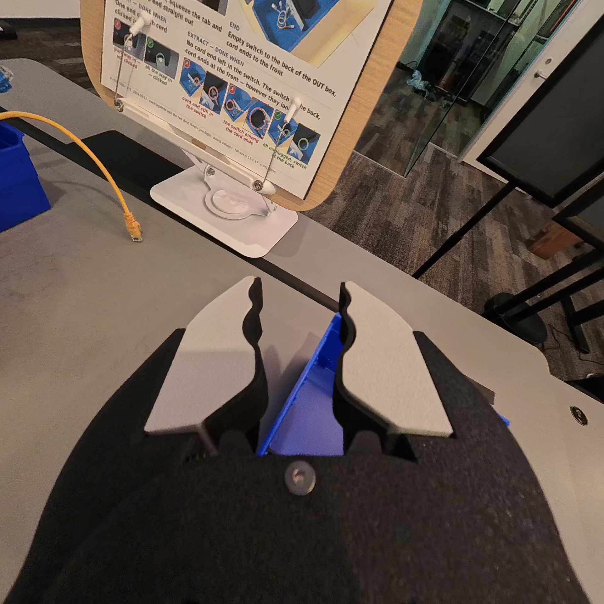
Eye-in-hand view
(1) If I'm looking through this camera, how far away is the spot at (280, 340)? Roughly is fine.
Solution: 14 inches.
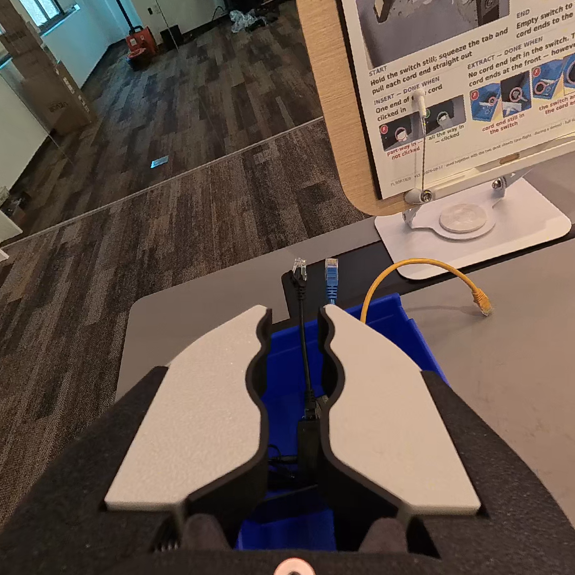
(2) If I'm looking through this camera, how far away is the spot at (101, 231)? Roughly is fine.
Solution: 104 inches.
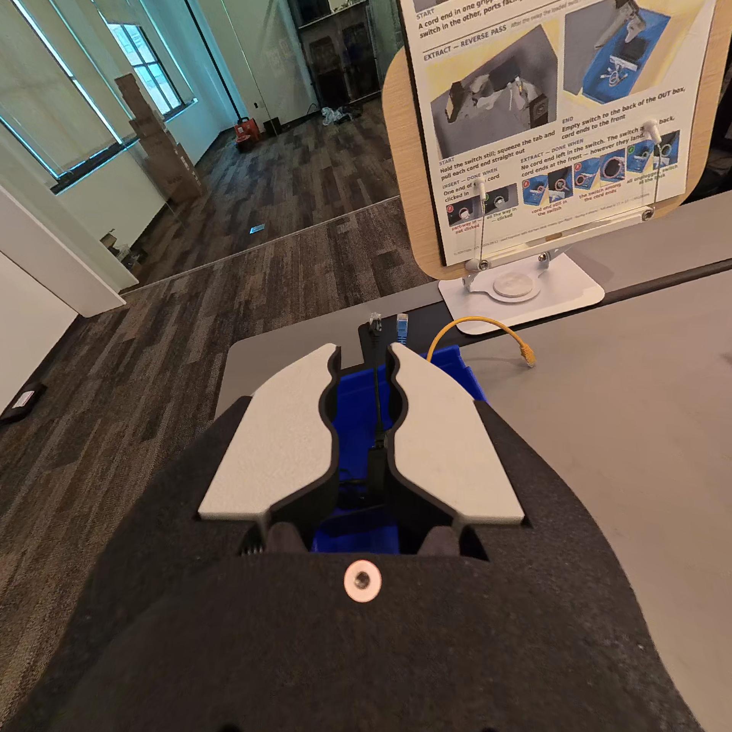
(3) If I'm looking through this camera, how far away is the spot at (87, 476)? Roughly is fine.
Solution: 60 inches.
